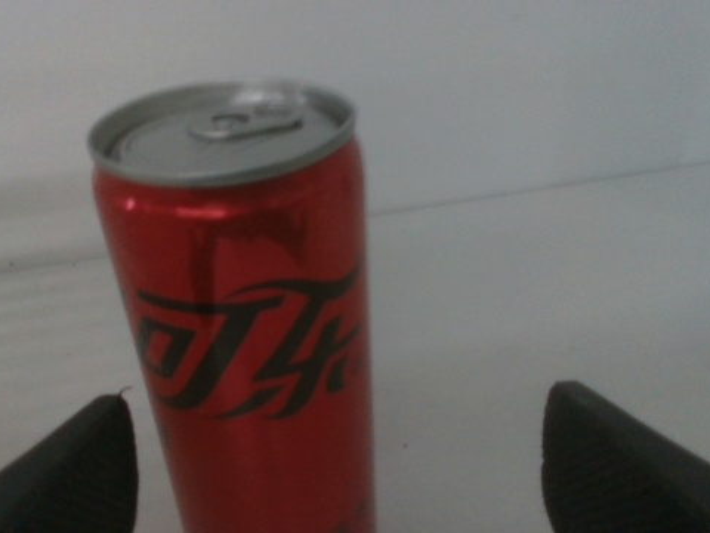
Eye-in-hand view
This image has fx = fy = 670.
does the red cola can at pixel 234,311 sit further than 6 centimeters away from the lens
yep

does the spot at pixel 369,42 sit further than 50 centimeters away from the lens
nope

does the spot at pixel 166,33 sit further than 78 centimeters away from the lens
nope

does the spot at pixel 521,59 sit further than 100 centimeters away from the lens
nope

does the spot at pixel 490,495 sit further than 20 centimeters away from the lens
yep

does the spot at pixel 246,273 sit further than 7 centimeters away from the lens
yep

